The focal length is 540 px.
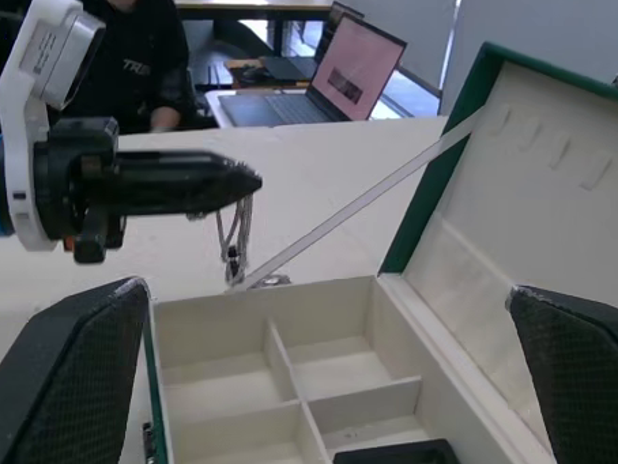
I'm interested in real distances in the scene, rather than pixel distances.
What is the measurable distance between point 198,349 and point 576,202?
24.3cm

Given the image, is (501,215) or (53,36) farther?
(501,215)

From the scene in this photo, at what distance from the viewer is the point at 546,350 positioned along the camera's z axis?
0.302 feet

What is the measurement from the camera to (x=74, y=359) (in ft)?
0.217

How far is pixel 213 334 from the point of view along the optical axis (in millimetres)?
354

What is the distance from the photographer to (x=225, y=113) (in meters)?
1.211

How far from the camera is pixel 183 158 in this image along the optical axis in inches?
10.97

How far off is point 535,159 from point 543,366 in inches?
9.28

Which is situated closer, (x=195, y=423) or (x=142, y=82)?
(x=195, y=423)

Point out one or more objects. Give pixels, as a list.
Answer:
- person (112,14)

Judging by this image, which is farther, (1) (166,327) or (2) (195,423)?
(1) (166,327)

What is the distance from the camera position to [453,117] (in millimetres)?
343

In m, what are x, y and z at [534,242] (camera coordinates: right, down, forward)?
(0.124, 0.007, 0.300)

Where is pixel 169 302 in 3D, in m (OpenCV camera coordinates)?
(-0.089, 0.045, 0.335)

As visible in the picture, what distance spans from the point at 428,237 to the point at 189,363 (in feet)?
0.605

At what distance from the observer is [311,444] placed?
288 mm

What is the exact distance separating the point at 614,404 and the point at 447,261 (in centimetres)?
29.0

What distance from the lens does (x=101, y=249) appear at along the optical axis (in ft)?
0.864
